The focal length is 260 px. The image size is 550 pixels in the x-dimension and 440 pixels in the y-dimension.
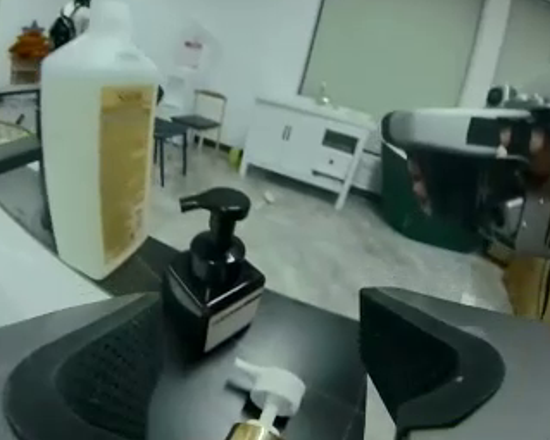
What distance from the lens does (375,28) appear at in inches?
81.40

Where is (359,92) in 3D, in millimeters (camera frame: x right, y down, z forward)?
(886, -1281, 2398)

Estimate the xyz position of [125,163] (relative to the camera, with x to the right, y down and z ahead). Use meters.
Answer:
(-0.136, -0.048, 0.212)

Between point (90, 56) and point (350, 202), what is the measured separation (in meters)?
2.513

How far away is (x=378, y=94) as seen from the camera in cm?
235.8

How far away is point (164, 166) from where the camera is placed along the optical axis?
7.446ft

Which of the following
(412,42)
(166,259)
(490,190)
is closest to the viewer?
(490,190)

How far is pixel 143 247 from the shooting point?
316mm

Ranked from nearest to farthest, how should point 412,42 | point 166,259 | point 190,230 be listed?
point 166,259, point 190,230, point 412,42

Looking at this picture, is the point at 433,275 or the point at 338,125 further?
the point at 338,125

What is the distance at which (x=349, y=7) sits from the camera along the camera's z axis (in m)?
2.027

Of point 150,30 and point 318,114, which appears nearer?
point 318,114

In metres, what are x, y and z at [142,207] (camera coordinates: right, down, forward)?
(-0.148, -0.010, 0.274)

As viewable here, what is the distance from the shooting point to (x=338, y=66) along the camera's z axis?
2.329m

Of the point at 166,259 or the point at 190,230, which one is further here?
the point at 190,230

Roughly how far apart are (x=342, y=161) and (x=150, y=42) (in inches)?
108.71

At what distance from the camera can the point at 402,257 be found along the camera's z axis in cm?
190.0

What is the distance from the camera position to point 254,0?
215.2cm

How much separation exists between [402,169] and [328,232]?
0.768 meters

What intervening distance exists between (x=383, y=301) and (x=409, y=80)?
2.877 meters

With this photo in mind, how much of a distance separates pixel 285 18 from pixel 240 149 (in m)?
1.510

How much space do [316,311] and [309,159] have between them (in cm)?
210.2

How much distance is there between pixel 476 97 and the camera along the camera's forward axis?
2.019 m
